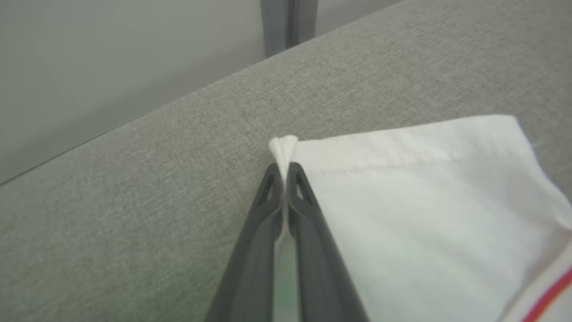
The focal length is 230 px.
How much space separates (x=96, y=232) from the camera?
9.6 centimetres

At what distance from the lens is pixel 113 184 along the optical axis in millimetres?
106

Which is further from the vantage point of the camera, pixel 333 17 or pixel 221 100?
pixel 333 17

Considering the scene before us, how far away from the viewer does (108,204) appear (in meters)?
0.10

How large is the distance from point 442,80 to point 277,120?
8.8 centimetres

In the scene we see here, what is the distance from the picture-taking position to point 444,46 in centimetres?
12.7

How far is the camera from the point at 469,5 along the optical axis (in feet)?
0.48

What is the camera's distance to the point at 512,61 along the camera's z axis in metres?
0.12

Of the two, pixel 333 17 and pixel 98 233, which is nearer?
pixel 98 233

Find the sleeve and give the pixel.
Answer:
(414, 217)

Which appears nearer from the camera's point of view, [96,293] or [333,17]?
[96,293]

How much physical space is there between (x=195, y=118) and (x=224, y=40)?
31.6 centimetres

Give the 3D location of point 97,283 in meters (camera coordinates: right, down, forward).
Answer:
(-0.072, 0.047, 0.087)

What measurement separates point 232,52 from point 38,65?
0.875 ft

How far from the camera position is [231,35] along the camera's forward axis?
37.3cm

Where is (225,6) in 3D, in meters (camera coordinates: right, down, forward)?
(-0.089, -0.226, 0.329)

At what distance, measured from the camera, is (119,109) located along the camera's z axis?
40.0 centimetres
